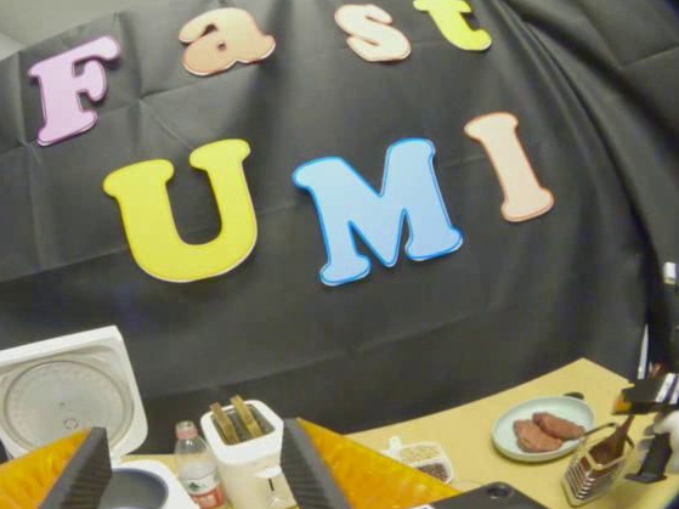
closer one? the spot at pixel (148, 33) / the spot at pixel (278, 439) -> spot at pixel (278, 439)
How far away from the viewer does the spot at pixel (58, 250) sit? Give it in cm. Round it. Digits only. -> 77
In this picture, how far from the camera is the spot at pixel (78, 26)? Give it in cm. Round it. Digits only. -> 84
Let me know the depth of the spot at pixel (204, 148). Give it in cm. Round it. Digits only. -> 84
The spot at pixel (289, 444) is it farther from camera than the spot at pixel (12, 312)? Yes or no? -> No.
What's the distance between the spot at pixel (58, 250) and the spot at pixel (78, 26)? Give it in cm. Round it. Digits only. -> 87
